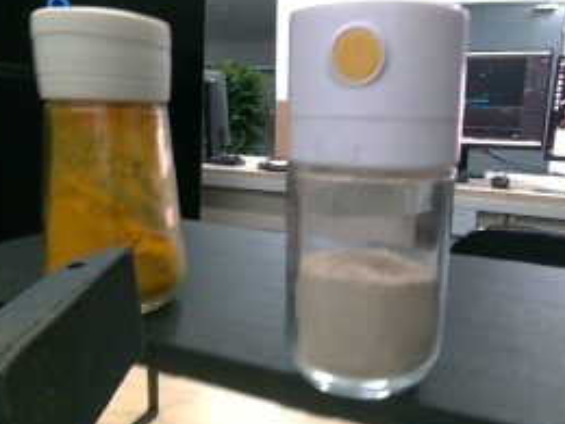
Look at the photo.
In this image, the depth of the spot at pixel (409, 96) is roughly 0.143m.
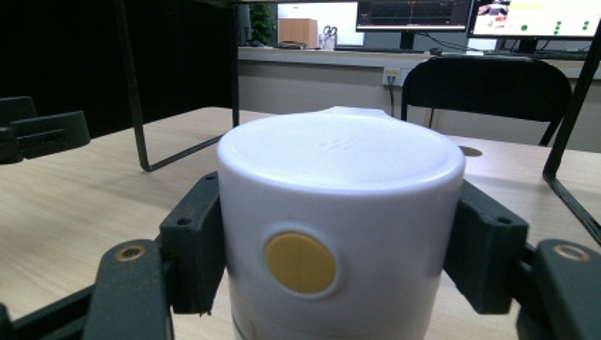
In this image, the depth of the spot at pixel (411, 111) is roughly 1.527m.
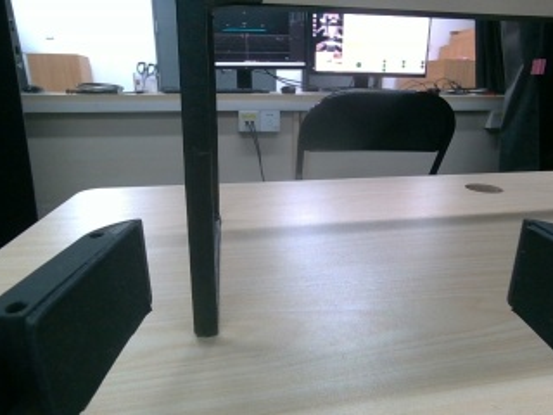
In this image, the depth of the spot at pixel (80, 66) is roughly 3.298m.
